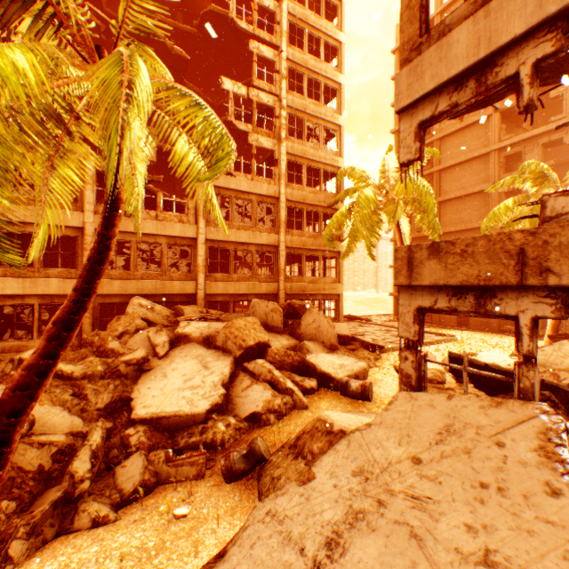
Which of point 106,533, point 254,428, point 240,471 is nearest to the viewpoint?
point 106,533

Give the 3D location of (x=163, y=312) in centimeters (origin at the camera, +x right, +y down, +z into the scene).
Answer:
(-556, 128, 1304)

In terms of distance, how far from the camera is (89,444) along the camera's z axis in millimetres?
5488

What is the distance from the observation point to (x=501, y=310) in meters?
3.62

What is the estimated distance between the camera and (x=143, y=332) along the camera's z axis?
37.3 ft

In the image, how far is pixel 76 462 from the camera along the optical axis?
5207 mm

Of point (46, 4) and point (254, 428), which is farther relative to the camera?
point (254, 428)

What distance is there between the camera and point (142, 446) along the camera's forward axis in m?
6.40

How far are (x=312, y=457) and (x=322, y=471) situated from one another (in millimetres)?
2242

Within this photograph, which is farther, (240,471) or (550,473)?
(240,471)

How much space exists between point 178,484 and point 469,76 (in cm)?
857

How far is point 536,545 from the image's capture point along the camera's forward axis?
72.1 inches

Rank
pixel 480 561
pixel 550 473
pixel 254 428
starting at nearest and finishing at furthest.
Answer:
pixel 480 561 < pixel 550 473 < pixel 254 428

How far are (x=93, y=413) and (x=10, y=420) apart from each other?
5.29 m

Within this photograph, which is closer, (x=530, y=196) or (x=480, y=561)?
(x=480, y=561)

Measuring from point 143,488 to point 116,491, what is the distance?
0.49 metres

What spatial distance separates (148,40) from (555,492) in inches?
968

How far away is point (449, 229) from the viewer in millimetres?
26703

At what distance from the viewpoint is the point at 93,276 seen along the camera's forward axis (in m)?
3.55

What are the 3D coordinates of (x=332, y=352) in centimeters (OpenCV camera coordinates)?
(200, 286, 1197)

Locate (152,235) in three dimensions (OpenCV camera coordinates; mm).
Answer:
(-6642, -2482, 14312)

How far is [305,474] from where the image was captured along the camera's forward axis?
279 centimetres

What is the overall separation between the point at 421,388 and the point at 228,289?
12.8 meters
